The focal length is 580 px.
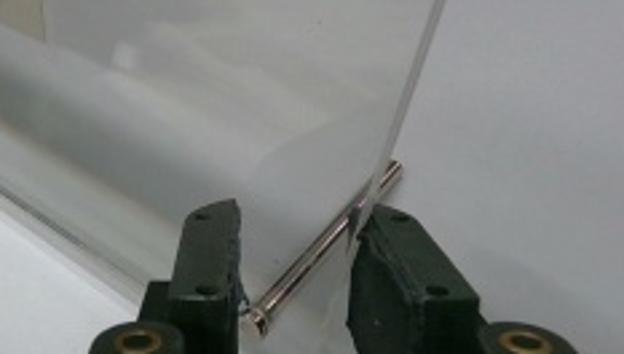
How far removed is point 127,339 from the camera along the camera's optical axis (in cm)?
6.9

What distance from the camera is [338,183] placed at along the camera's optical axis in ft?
0.542

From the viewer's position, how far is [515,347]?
0.072 m

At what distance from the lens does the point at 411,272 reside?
0.080 m

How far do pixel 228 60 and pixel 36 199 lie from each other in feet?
0.242

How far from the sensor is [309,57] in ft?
0.611

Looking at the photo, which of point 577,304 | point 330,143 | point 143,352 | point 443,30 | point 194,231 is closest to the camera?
point 143,352

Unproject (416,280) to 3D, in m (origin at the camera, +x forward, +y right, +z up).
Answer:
(0.078, 0.014, -0.014)

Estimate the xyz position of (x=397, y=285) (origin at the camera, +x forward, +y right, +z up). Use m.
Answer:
(0.080, 0.011, -0.015)

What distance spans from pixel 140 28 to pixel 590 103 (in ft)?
0.471

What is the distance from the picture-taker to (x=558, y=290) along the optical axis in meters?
0.148

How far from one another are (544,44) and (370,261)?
13.5 centimetres

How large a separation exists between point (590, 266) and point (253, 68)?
10.9 centimetres

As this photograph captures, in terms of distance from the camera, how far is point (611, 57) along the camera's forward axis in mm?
193

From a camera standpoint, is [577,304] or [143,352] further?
[577,304]

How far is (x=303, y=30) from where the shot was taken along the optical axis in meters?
0.191

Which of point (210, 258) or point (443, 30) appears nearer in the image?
point (210, 258)

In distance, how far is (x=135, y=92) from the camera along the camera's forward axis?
18.3 centimetres

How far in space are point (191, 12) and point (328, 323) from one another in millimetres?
119

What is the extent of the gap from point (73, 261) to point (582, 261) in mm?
134

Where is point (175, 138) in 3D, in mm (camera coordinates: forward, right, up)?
(172, -41, 12)

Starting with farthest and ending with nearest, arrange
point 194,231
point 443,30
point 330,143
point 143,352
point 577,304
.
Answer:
1. point 443,30
2. point 330,143
3. point 577,304
4. point 194,231
5. point 143,352
